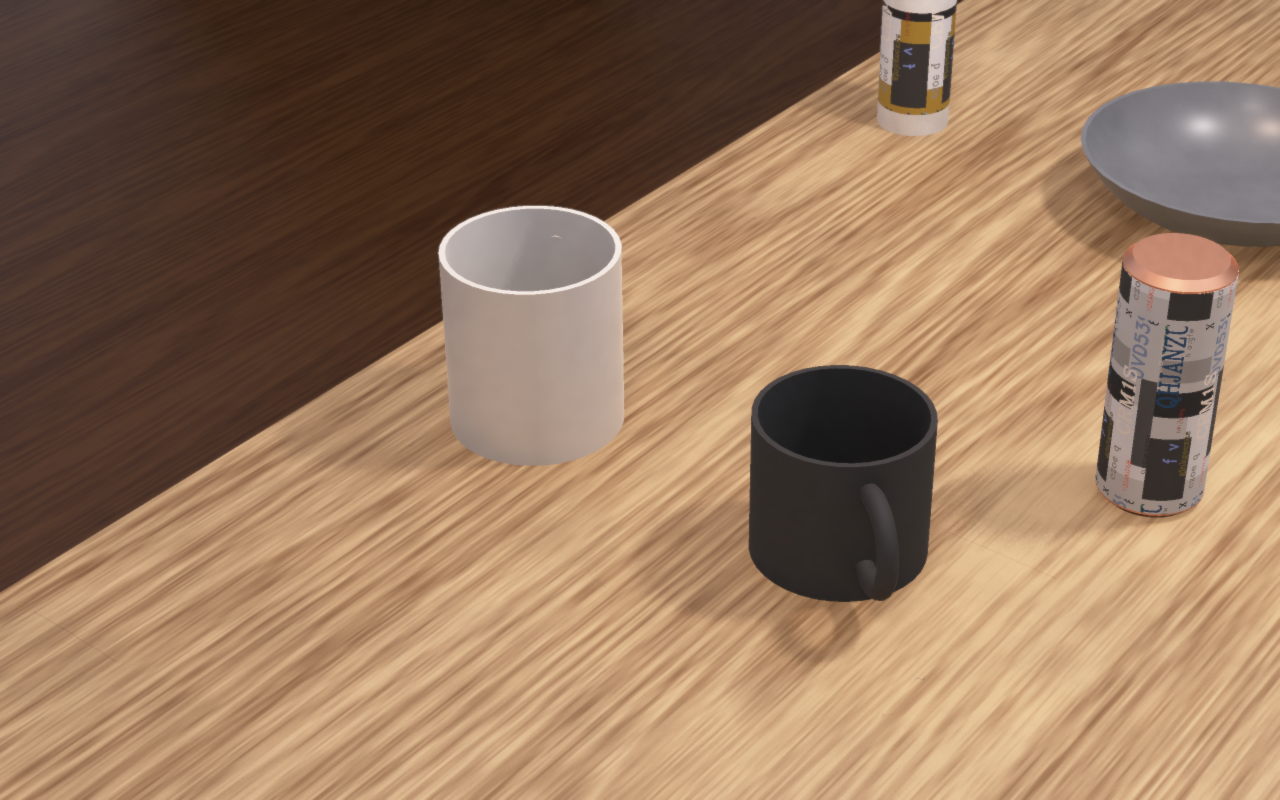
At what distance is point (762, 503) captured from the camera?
3.341ft

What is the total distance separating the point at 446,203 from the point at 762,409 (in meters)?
2.125

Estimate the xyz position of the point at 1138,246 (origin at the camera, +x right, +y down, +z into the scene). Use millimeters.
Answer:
(234, -72, 1028)

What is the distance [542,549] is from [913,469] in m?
0.187

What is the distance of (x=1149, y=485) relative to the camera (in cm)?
106.0

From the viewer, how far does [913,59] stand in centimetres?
140.1

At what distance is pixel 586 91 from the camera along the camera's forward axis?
342.1cm

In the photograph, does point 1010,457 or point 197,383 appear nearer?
point 1010,457

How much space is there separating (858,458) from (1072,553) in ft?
0.369

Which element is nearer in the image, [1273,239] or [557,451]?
[557,451]

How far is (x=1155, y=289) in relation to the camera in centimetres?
100.5

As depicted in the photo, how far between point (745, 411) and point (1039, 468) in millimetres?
157

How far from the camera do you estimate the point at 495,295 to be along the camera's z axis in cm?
106.6

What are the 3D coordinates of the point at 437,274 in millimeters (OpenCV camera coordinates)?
(-272, -169, 2941)

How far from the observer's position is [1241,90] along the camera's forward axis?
139.4cm

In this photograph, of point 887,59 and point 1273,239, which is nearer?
point 1273,239

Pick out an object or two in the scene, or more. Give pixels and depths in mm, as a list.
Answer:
- can [1165,373]: 1025 mm

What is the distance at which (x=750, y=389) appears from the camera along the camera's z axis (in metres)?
1.175
